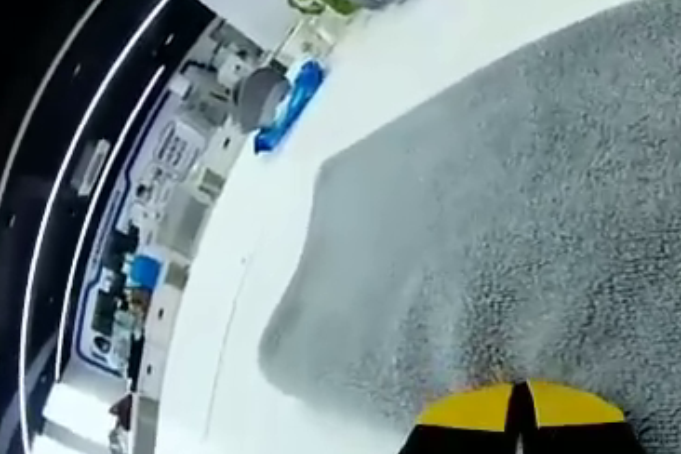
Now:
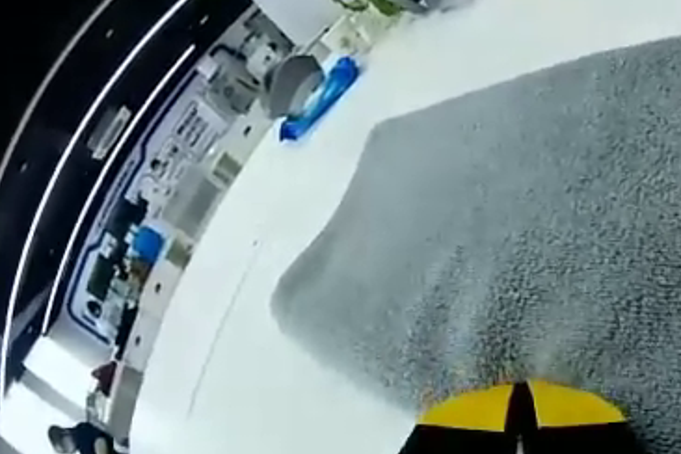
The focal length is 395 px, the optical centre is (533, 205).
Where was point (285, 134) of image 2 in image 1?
[260, 146]
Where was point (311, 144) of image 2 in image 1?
[285, 153]
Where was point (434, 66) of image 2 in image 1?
[392, 63]
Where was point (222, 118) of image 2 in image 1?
[200, 134]
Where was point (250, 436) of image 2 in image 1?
[264, 452]
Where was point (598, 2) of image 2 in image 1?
out of view
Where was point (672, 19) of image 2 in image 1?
out of view
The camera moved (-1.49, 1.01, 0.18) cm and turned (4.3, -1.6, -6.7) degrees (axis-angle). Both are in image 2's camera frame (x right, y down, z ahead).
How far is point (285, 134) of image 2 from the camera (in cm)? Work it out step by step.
Match in image 1: (260, 146)
Lens distortion: too large to triangulate
Depth by eye ≈ 54.8 cm
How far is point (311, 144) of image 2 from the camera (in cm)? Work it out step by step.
Match in image 1: (285, 153)
Lens distortion: too large to triangulate
Depth by eye ≈ 47.3 cm
